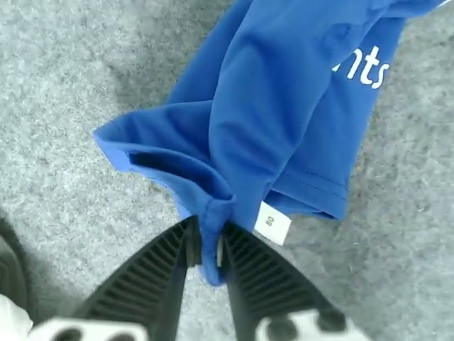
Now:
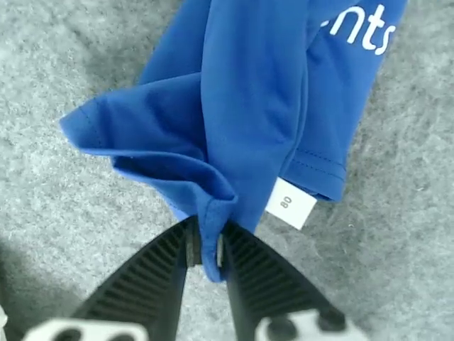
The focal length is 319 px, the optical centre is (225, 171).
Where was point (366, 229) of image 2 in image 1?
[371, 247]
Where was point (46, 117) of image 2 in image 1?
[79, 139]
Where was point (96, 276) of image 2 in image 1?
hidden
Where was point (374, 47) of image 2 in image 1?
[371, 82]
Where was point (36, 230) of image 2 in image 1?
[63, 242]
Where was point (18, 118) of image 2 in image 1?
[55, 140]
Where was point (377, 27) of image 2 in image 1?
[373, 65]
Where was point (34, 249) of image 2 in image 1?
[60, 259]
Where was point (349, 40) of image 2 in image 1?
[348, 76]
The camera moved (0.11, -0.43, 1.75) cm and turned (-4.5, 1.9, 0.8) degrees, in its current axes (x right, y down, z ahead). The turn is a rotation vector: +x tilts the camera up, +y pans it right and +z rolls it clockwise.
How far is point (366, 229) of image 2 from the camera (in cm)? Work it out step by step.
In image 1: (371, 247)
Lens distortion: small
Corrected for the turn = (371, 247) rotated by (4.5, -1.9, -0.8) degrees = (357, 218)
Parallax in y = 218 - 229 = -11 px
Pixels from centre = 218 - 171 = 47 px
Depth = (focal length * move down - pixels from centre * move ahead) / parallax = (319 * (-0.43) - 47 * 1.75) / (-11) = (-137.17 - 82.25) / (-11) = -219.42 / (-11) = 19.9 cm
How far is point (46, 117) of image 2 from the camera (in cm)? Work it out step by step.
In image 1: (79, 139)
Lens distortion: small
Corrected for the turn = (79, 139) rotated by (4.5, -1.9, -0.8) degrees = (64, 115)
Parallax in x = 64 - 46 = 18 px
Pixels from centre = 64 - 225 = -161 px
Depth = (focal length * move right - pixels from centre * move ahead) / parallax = (319 * 0.11 - (-161) * 1.75) / 18 = (35.09 - (-281.75)) / 18 = 316.84 / 18 = 17.6 cm
